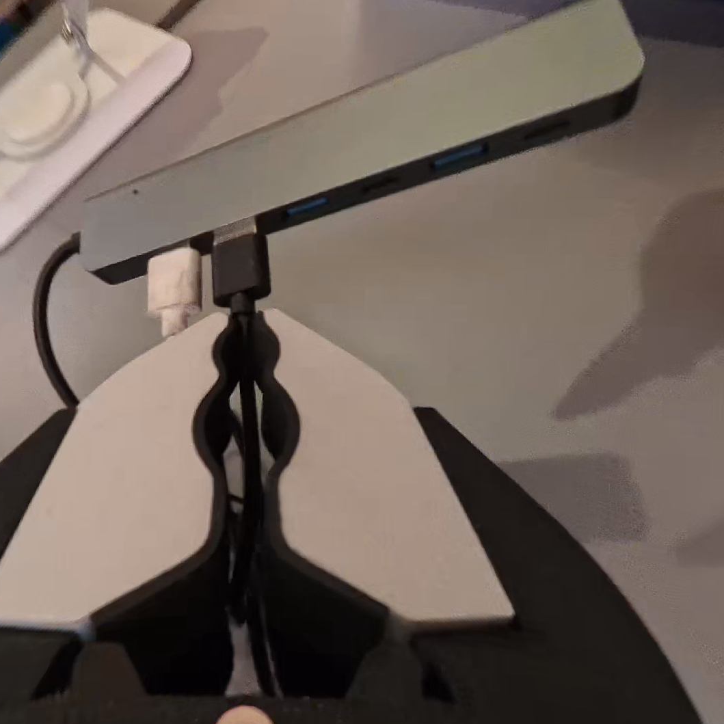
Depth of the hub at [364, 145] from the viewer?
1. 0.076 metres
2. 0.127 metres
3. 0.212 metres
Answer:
2
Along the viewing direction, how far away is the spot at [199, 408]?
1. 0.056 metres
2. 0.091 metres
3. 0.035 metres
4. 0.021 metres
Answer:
2
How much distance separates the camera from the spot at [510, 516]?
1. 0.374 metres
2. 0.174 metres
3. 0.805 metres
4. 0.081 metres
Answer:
4
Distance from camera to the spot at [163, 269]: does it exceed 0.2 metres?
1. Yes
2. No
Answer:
2
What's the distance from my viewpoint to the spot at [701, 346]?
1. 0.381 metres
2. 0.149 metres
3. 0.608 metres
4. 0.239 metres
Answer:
4
